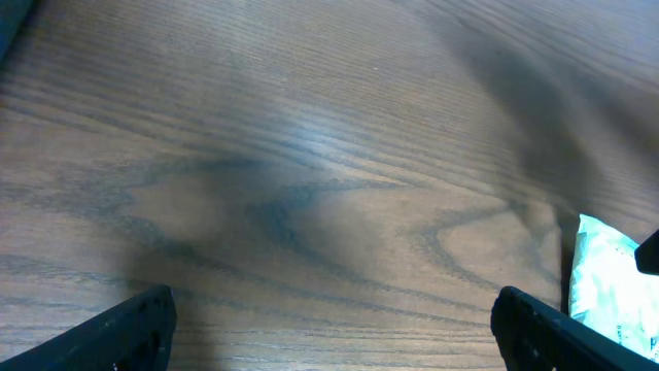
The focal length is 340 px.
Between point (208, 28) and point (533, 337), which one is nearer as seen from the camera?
point (533, 337)

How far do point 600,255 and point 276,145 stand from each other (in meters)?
0.257

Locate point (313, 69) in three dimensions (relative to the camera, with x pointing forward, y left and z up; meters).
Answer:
(0.249, 0.014, 0.087)

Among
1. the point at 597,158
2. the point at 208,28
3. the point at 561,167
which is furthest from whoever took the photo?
the point at 597,158

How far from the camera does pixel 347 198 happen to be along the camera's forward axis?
0.741 feet

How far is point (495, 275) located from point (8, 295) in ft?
0.942

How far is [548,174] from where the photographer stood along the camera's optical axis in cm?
30.4

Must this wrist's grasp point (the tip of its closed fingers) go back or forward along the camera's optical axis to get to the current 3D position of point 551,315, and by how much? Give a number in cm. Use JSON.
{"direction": "back", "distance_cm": 2.2}

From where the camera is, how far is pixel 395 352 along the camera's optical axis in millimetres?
204

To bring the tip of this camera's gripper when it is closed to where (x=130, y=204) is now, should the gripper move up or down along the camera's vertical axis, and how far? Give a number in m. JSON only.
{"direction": "up", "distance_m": 0.024}

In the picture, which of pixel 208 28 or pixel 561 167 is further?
pixel 561 167

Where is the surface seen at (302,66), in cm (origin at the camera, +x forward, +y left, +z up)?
(24.7, 2.2, 8.9)

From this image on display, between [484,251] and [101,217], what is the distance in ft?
0.822

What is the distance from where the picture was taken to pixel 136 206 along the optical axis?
180 millimetres

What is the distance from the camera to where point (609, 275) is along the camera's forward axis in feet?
0.828

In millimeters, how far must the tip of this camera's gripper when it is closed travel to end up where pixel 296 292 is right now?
106

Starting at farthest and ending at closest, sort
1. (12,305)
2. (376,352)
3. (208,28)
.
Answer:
(208,28)
(376,352)
(12,305)

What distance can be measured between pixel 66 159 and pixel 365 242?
176 mm

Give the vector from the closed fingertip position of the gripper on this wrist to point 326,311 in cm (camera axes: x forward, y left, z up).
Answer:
(10.3, 0.2, -4.0)

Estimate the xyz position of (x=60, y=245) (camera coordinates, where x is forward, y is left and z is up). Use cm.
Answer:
(16.3, 13.4, -2.9)

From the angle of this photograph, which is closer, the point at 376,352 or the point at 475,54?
the point at 376,352

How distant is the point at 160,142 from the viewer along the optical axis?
19.5cm

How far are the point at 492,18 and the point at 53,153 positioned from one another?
0.399m

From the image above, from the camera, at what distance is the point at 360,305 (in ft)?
0.677

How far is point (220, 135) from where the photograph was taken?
0.209m

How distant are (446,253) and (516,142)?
138mm

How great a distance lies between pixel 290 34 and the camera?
0.829 feet
